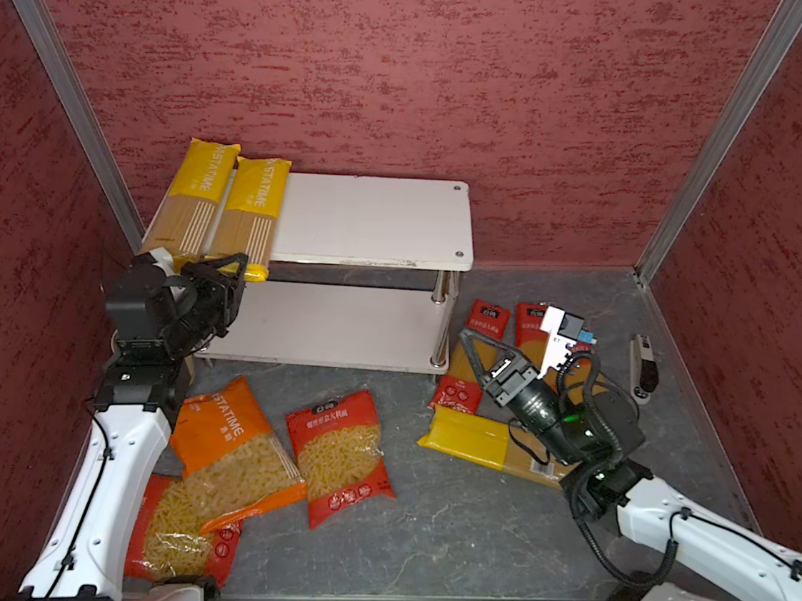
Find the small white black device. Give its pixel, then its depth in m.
(643, 370), 1.024 m
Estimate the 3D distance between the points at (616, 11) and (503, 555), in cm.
88.9
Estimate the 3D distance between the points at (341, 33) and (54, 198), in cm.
56.9
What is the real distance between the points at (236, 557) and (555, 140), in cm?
93.7
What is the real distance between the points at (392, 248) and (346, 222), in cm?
9.5
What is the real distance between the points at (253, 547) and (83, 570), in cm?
46.4
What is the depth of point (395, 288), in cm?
117.8
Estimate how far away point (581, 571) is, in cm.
82.3
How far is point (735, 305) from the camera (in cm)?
98.2
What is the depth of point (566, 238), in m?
1.194
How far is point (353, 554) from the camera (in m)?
0.829
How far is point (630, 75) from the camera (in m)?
0.906
